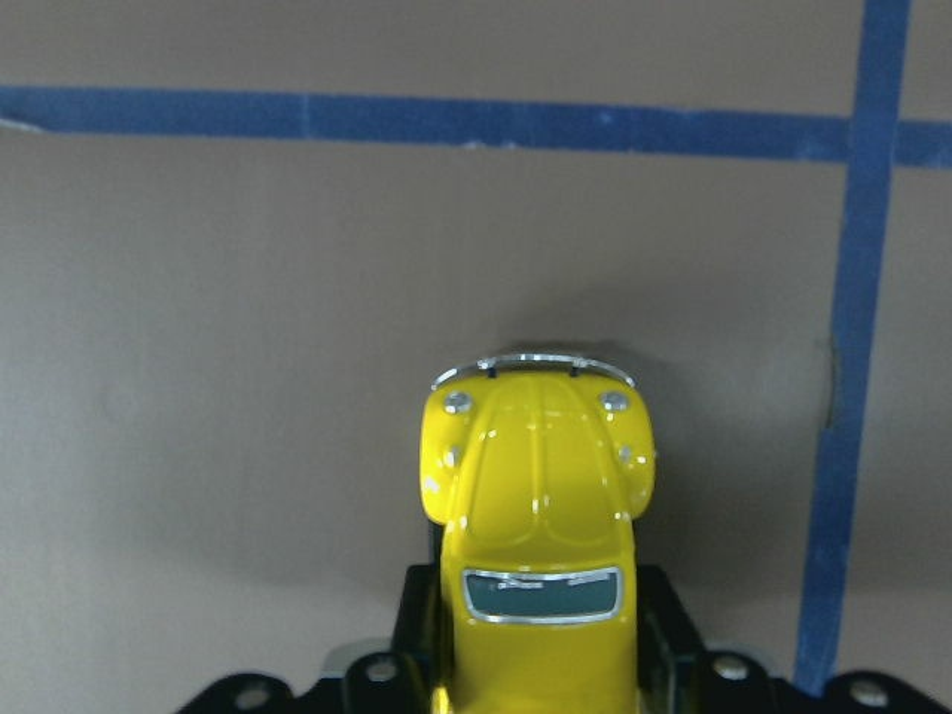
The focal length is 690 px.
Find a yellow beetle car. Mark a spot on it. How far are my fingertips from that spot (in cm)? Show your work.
Where the fingertips would meet: pixel (533, 607), depth ≈ 16.0 cm
Yellow beetle car: pixel (537, 449), depth ≈ 13.0 cm
Forward = object depth − fingertip depth = 13.0 − 16.0 = -3.0 cm
Right of the fingertips ≈ -0.2 cm
Down from the fingertips ≈ -4.0 cm
Straight-line distance = √(forward² + right² + down²) = √((-3.0)² + (-0.2)² + (-4.0)²) = 5.0 cm
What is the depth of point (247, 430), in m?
0.16
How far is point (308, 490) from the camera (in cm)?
16.0
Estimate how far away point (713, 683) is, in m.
0.11
